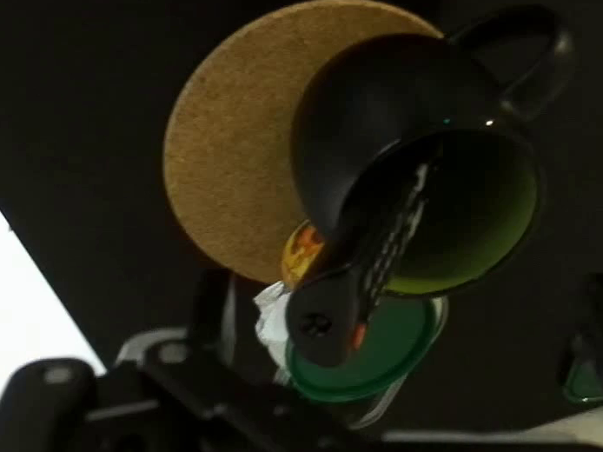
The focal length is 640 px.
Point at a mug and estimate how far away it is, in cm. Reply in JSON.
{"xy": [405, 94], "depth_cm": 25.3}
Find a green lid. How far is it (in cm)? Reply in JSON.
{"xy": [401, 330], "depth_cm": 35.5}
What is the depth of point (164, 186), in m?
0.364
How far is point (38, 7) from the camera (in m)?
0.300
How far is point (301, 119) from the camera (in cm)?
29.2
